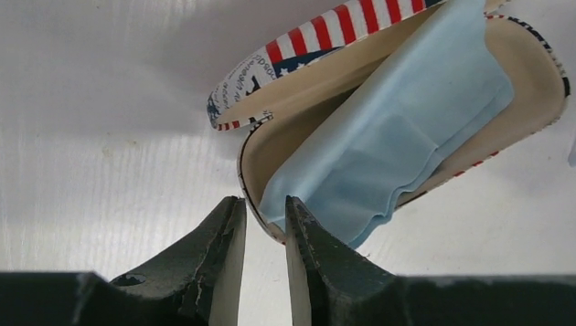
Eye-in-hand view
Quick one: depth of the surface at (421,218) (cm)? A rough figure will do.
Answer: It's about 26 centimeters away.
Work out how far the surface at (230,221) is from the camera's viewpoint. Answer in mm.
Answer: Approximately 112 millimeters.
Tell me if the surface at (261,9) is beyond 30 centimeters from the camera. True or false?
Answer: false
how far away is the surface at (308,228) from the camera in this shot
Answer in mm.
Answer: 106 millimeters from the camera.
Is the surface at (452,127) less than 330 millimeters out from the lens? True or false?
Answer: true
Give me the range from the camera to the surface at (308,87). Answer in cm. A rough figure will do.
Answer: Approximately 17 centimeters.
